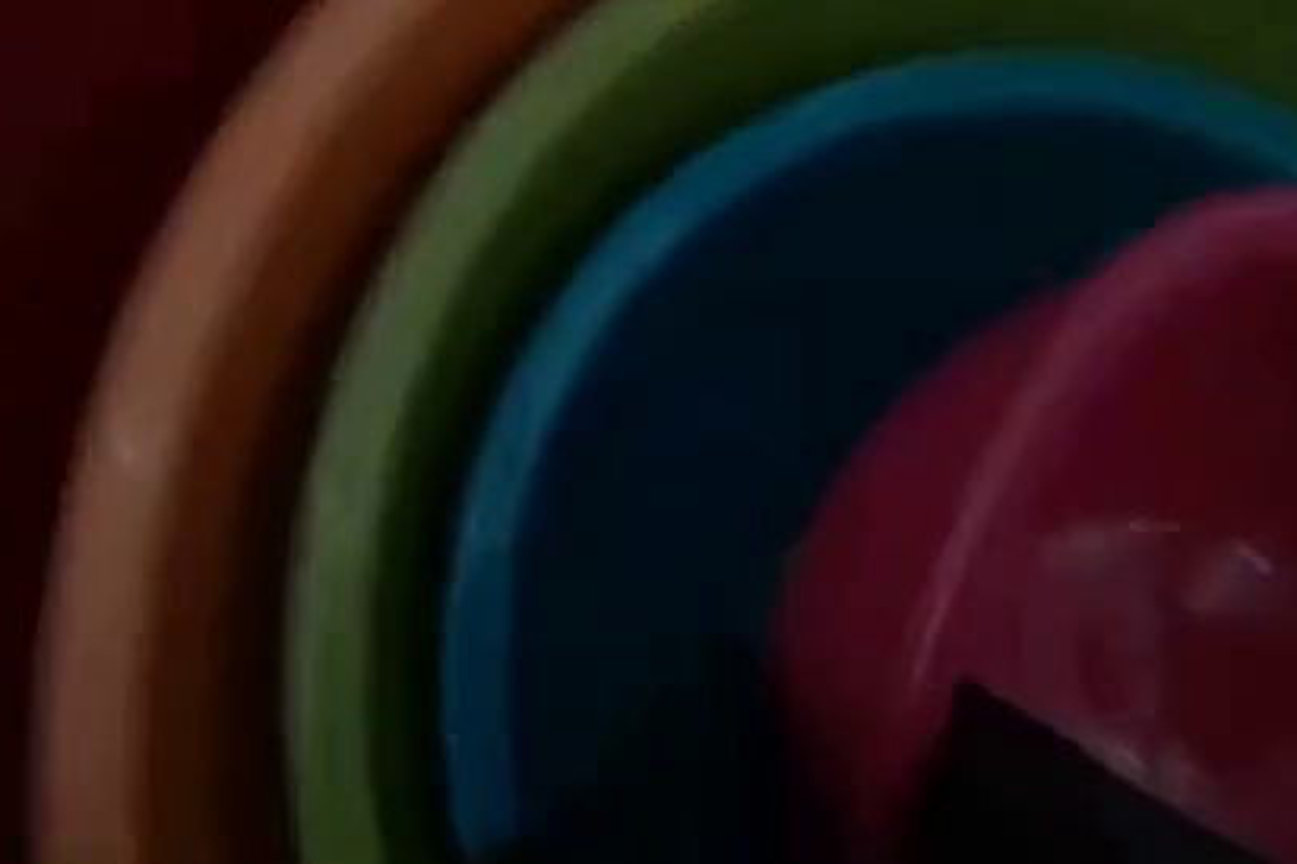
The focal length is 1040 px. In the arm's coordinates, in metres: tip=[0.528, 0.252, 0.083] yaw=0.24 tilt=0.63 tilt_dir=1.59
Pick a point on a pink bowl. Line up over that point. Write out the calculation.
Pink bowl: pixel (1175, 526)
Where the gripper would land: (809, 674)
Offset right in the picture ≈ 0.051 m
Offset up in the picture ≈ 0.020 m
Picture right, in the arm's axes = (cos(yaw), sin(yaw)) = (cos(0.24), sin(0.24)) = (0.971, 0.238)
Picture up, in the arm's axes = (-sin(yaw), cos(yaw)) = (-0.238, 0.971)
Move = offset right · picture right + offset up · picture up = 0.051 · (0.971, 0.238) + 0.020 · (-0.238, 0.971) = (0.045, 0.032) m
New position = tip + move = (0.528, 0.252) + (0.045, 0.032) = (0.573, 0.284) m
Distance to move = √(0.045² + 0.032²) = 0.055 m
Already lined up (within 0.02 m)? 0.055 ≥ 0.02, so no
